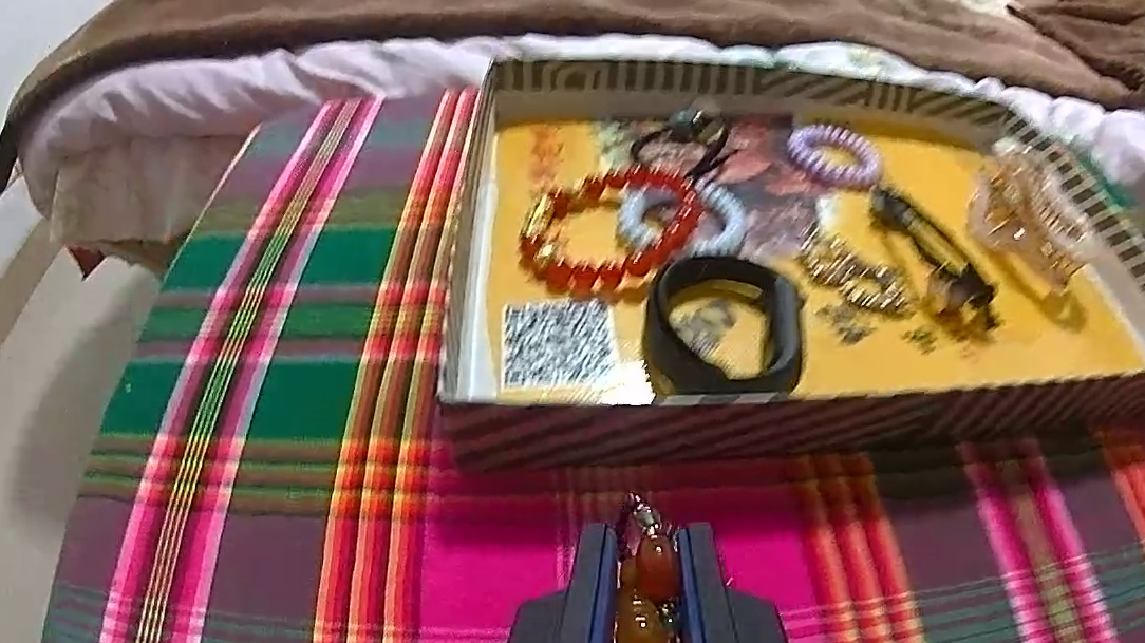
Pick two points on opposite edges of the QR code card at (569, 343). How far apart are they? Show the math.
Real size ≈ 4.0 cm
Opposite edges: (501, 346), (616, 342)
Size in pixels = √((616 − 501)² + (346 − 342)²) = 115 px
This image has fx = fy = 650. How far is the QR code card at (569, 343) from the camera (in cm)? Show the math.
Distance from the camera = focal length × real size / size in pixels = 650 × 4.0 / 115 = 22.6 cm
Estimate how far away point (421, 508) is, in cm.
18.0
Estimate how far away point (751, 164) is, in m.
0.31
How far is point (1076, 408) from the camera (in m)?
0.21
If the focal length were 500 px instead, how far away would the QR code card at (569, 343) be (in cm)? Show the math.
Distance from the camera = focal length × real size / size in pixels = 500 × 4.0 / 115 = 17.4 cm
